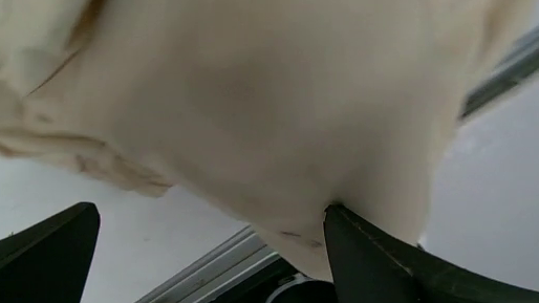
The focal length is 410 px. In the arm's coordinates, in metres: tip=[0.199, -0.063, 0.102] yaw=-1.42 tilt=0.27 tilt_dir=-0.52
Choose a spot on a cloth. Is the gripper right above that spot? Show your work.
Cloth: at (279, 64)
Where the gripper would land: (203, 187)
Gap right in the image ≈ 0.026 m
Gap up in the image ≈ 0.051 m
Image right, in the arm's axes = (cos(yaw), sin(yaw)) = (cos(-1.42), sin(-1.42)) = (0.150, -0.989)
Image up, in the arm's axes = (-sin(yaw), cos(yaw)) = (0.989, 0.150)
Move = gap right · image right + gap up · image up = 0.026 · (0.150, -0.989) + 0.051 · (0.989, 0.150) = (0.054, -0.018) m
New position = tip + move = (0.199, -0.063) + (0.054, -0.018) = (0.253, -0.081) m
Distance to move = √(0.054² + (-0.018)²) = 0.057 m
Lined up (within 0.02 m)? 0.057 ≥ 0.02, so no
